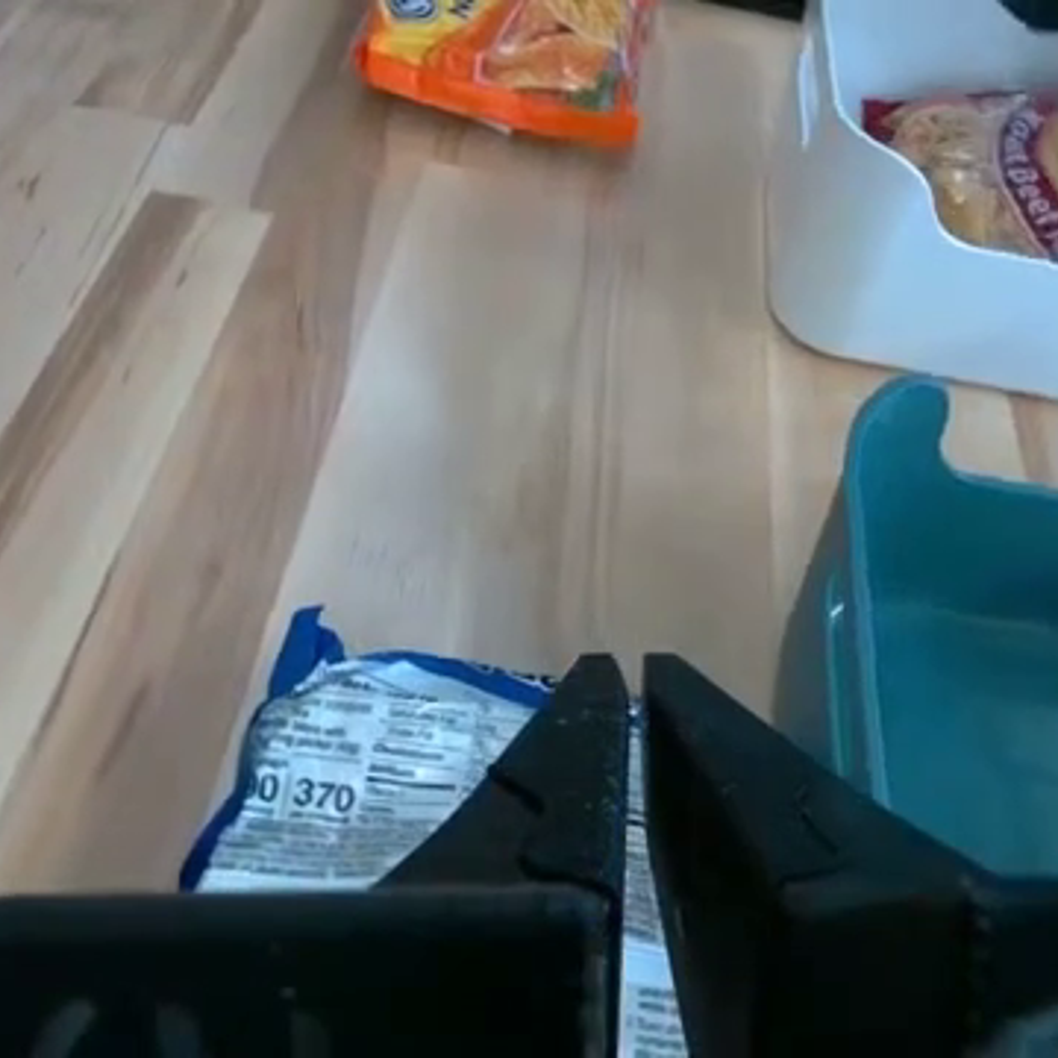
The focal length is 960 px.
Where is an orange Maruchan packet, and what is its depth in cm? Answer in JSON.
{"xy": [521, 63], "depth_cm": 35.9}
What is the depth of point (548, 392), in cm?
30.6
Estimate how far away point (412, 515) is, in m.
0.271
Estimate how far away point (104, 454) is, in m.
0.267
